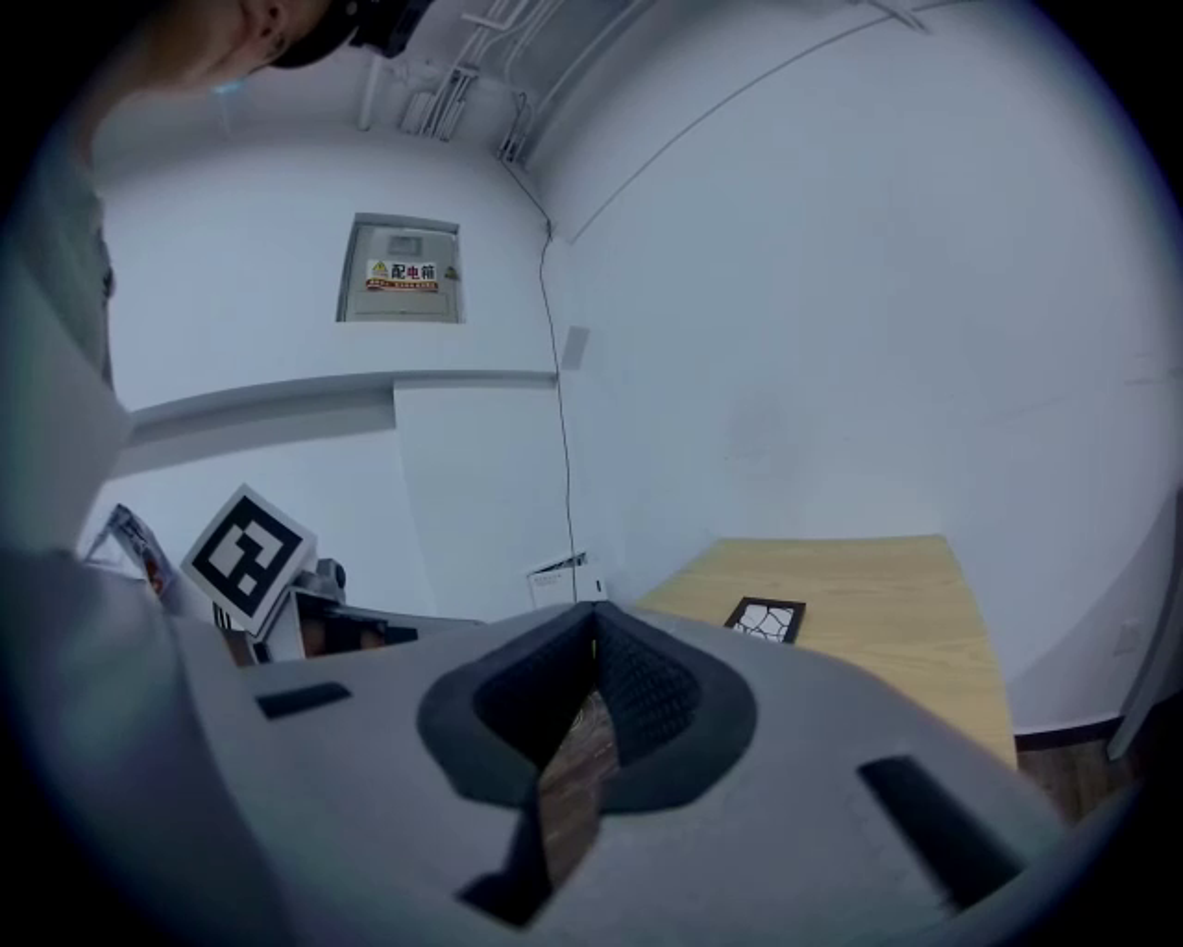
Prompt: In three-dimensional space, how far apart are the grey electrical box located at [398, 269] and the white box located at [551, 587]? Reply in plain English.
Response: The Euclidean distance from the grey electrical box located at [398, 269] to the white box located at [551, 587] measures 54.6 in.

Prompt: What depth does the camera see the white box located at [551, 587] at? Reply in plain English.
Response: The white box located at [551, 587] appears at a camera distance of 40.0 in.

